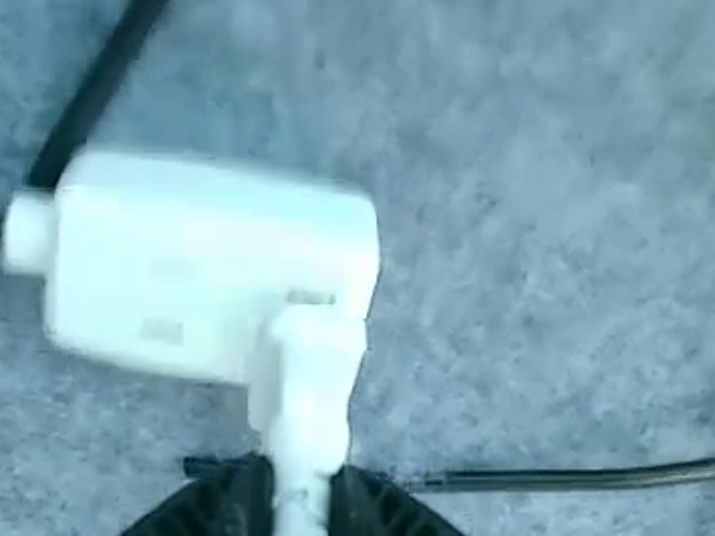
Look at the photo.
Okay, the spot at (214, 93) versus the spot at (486, 365): which one's closer to the camera?

spot at (214, 93)

I'd like the distance from the camera to the spot at (65, 273). (in cm) No need to be exact. Digits only.

14

How far from the spot at (709, 103) is the spot at (65, 273) (cm)? No need to be exact. Digits only.

10

What's the spatial distance between the spot at (87, 347) and the spot at (176, 43) (cm)? No need to be exact. Digits only.

5

Give me the direct distance from the spot at (486, 365) to the spot at (214, 166). (in cm) No need to be exact. Digits only.

6

Compute the depth of the spot at (214, 166) in camera coordinates. (in cm) No need to be exact. Digits only.

14

